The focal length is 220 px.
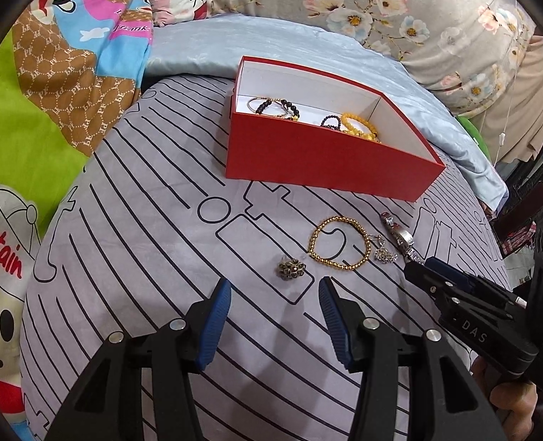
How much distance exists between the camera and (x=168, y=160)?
0.597 feet

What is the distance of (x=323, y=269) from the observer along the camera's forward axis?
0.524ft

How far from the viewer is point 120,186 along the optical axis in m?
0.155

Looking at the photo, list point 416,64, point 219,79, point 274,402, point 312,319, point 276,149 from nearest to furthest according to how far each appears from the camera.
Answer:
1. point 274,402
2. point 312,319
3. point 276,149
4. point 219,79
5. point 416,64

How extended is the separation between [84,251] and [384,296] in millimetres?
238

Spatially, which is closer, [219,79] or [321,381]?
[321,381]

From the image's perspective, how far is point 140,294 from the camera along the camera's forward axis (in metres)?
0.118

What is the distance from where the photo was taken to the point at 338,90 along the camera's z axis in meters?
0.282

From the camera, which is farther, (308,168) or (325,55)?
(325,55)

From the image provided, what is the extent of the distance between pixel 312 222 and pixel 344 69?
1.464 ft

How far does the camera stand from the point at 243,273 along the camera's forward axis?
144mm

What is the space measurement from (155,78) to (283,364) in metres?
0.424

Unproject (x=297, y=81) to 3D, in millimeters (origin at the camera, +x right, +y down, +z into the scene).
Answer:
(37, -200, 270)

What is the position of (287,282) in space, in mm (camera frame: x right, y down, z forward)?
(11, 43, 148)

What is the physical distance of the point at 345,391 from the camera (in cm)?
11.1

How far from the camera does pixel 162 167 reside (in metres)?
0.176

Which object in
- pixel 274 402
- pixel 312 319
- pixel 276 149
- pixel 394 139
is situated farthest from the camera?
pixel 394 139

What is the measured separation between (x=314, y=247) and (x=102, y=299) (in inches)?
6.28

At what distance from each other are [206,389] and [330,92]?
37.1cm

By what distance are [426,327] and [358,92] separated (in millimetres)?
327

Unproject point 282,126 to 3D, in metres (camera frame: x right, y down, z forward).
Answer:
(0.008, -0.066, 0.145)

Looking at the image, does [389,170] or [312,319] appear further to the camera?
[389,170]

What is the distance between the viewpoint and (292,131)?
14.9cm
